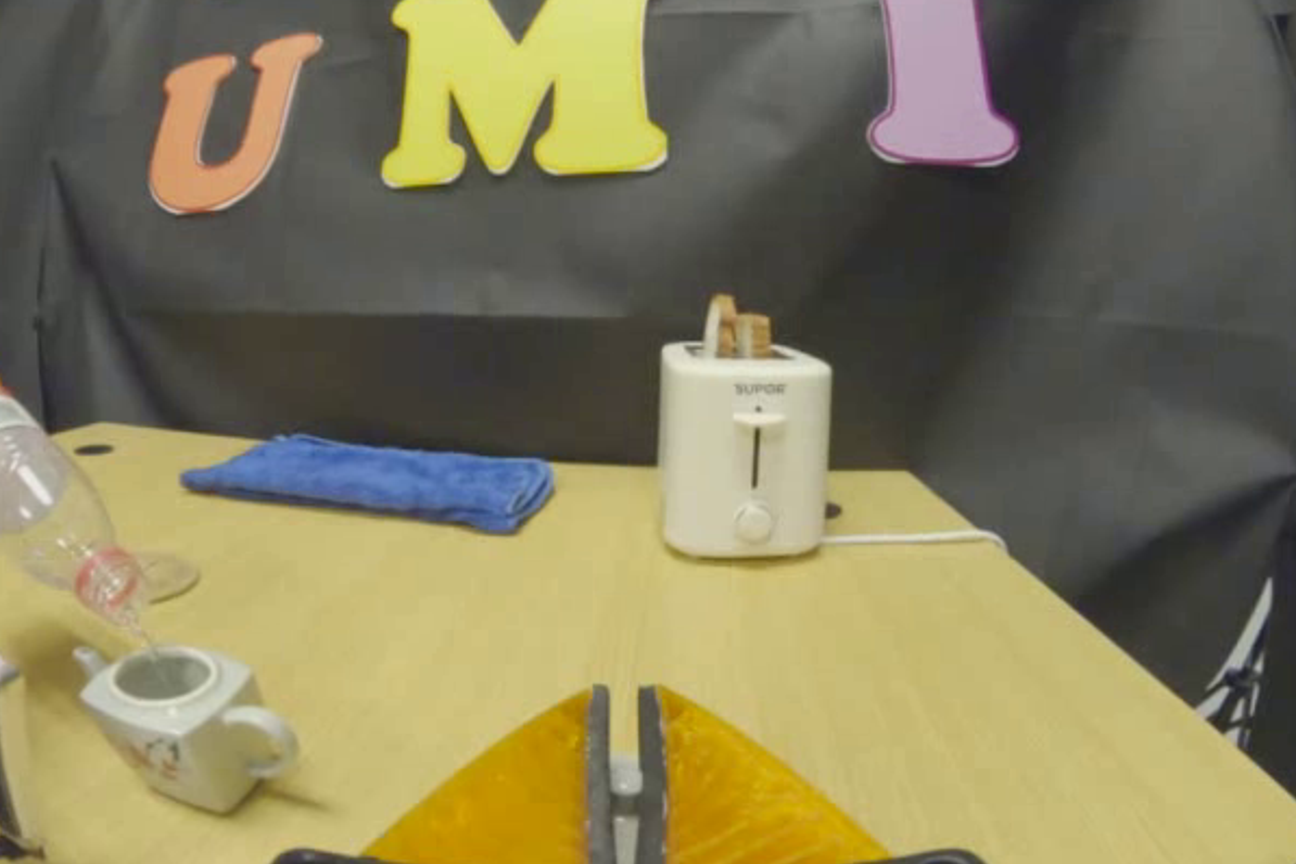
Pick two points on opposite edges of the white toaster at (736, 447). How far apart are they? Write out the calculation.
True span ≈ 12.5 cm
Endpoints: (658, 446), (825, 450)
Span in pixels = √((825 − 658)² + (450 − 446)²) = 167 px
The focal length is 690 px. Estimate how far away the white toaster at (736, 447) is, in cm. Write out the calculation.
Distance = focal length × true span / span in pixels = 690 × 12.5 / 167 = 51.6 cm
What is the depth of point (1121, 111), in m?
0.545
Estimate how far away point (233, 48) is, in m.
0.847
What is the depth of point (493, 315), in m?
0.772
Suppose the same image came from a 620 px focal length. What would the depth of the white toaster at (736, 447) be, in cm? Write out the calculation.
Distance = focal length × true span / span in pixels = 620 × 12.5 / 167 = 46.4 cm
